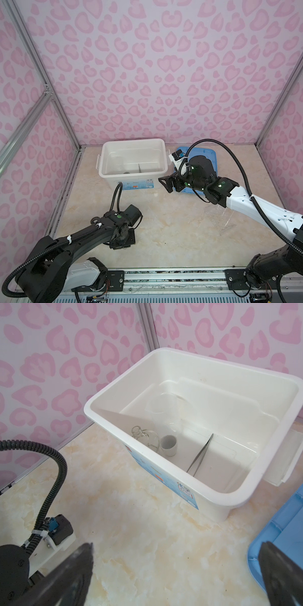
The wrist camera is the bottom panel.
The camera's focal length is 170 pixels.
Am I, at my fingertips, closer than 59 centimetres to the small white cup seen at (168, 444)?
yes
